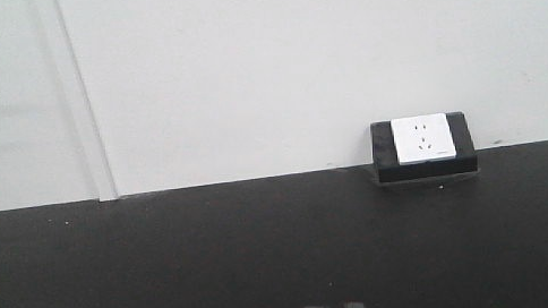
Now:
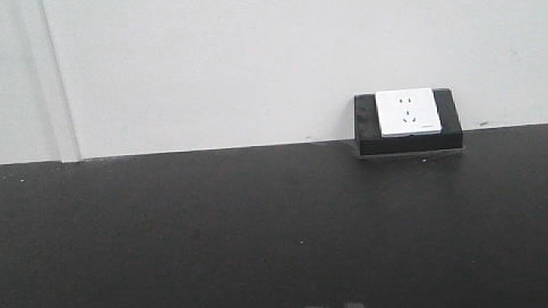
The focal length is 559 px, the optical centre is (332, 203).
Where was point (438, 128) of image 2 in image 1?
[453, 154]
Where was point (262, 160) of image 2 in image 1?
[286, 190]
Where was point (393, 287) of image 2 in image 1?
out of view
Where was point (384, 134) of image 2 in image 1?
[401, 162]
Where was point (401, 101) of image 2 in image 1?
[416, 128]
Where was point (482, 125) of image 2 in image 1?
[496, 143]
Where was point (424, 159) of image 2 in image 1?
[440, 185]
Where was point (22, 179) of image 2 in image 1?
[66, 221]
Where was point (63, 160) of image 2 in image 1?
[102, 198]
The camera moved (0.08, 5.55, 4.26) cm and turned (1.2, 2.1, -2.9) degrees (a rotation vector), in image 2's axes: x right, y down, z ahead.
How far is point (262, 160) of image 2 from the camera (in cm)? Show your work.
Same point in image 1: (286, 190)
Lens distortion: small
Without the rotation = (286, 190) rotated by (-1.2, -2.1, 2.9) degrees = (266, 199)
Shift in y = 199 - 160 = 39 px
Pixels from centre = 199 - 203 = -4 px
Depth = (focal length * move down - pixels from centre * move ahead) / shift = (559 * 5.55 - (-4) * 4.26) / 39 = (3102.45 - (-17.04)) / 39 = 3119.49 / 39 = 80.0 cm
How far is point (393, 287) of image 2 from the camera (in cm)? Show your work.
Same point in image 1: out of view, so can't triangulate
Depth: about 46.7 cm
